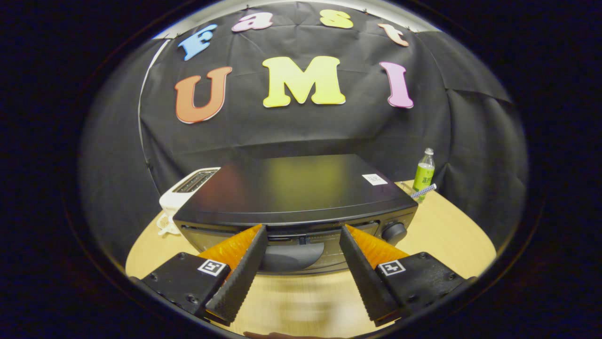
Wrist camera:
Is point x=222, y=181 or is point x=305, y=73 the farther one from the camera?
Point x=305, y=73 is further away.

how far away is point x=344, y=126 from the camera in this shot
Estimated at 581 millimeters.

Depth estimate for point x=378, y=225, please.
Roughly 165 millimeters from the viewpoint.

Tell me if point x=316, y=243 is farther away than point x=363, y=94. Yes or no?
No

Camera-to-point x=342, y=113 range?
Around 564 millimeters.

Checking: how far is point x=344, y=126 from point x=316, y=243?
About 548 millimeters.

